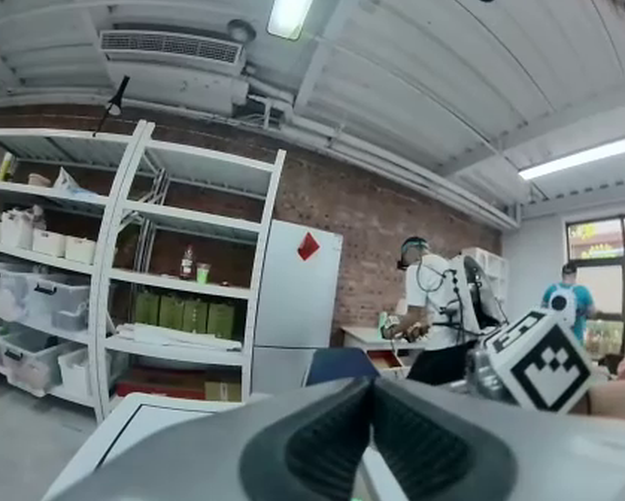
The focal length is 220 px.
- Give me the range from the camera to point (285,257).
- 1.51 metres.
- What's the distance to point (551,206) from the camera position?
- 2.24 metres.
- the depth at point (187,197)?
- 1.95 metres.
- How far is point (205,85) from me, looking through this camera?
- 1.66 metres.
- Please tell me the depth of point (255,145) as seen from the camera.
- 2.17 metres.
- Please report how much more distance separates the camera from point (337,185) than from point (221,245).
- 0.37 metres.
